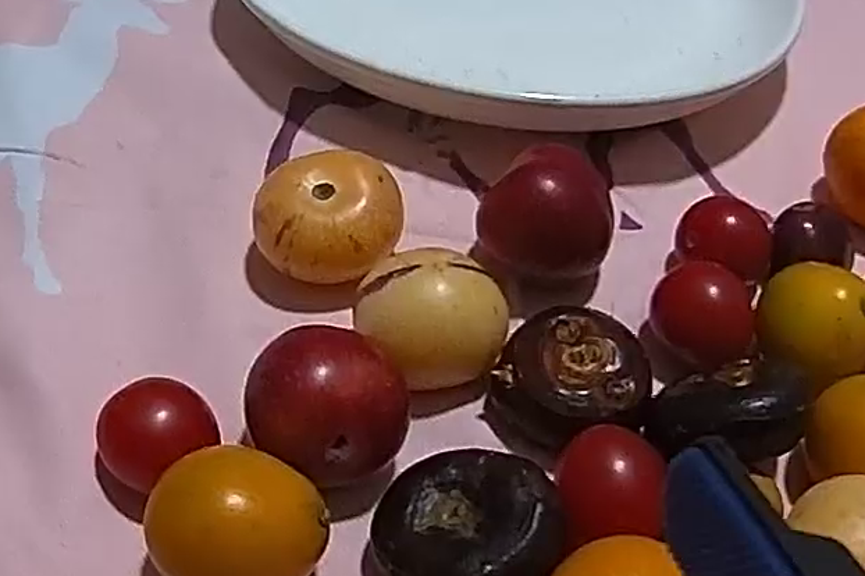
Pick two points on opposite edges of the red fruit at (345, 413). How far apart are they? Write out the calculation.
Physical size ≈ 3.9 cm
Opposite edges: (256, 360), (400, 445)
Size in the image = √((400 − 256)² + (445 − 360)²) = 167 px
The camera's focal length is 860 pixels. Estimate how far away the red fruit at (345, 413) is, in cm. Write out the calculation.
Distance = focal length × physical size / size in the image = 860 × 3.9 / 167 = 20.1 cm
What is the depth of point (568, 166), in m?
0.238
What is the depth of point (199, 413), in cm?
19.9
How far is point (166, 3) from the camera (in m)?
0.387
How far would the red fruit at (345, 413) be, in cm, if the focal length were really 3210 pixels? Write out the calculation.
Distance = focal length × physical size / size in the image = 3210 × 3.9 / 167 = 75.0 cm
